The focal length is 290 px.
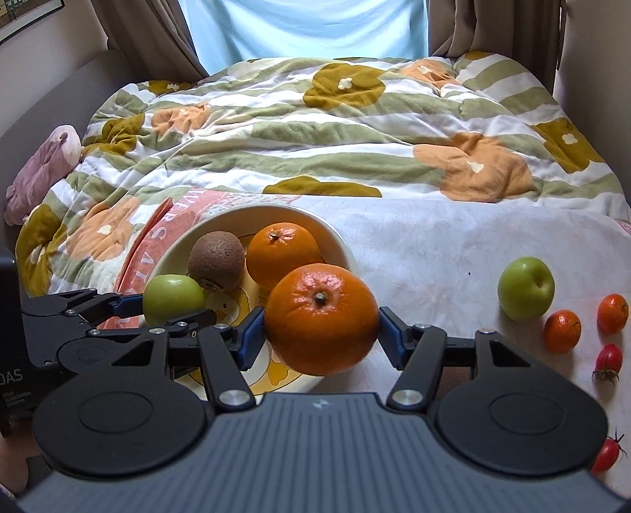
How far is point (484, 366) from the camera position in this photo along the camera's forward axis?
66mm

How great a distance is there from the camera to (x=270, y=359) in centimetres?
22.2

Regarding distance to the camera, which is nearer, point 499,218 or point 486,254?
point 486,254

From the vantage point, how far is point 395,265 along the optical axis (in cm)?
26.6

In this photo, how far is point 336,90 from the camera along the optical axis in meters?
0.81

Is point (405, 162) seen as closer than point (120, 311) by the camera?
No

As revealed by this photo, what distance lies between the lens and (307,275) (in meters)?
0.13

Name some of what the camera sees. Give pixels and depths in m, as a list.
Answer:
- large orange [321,318]: 0.114 m
- worktop [426,245]: 0.273 m

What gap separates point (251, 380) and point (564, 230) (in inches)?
14.30

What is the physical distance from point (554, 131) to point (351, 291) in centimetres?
90.1

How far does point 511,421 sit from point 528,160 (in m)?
0.72

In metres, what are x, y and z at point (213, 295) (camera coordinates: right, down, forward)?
(-0.101, 0.051, 0.268)

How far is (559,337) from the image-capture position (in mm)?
171

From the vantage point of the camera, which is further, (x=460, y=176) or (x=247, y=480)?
(x=460, y=176)

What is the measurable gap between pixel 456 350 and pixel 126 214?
87.1 cm

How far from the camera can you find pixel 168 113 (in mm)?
896

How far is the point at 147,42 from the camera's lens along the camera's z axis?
3.357 feet

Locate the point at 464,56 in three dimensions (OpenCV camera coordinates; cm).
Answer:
(57.2, -72.9, 87.6)
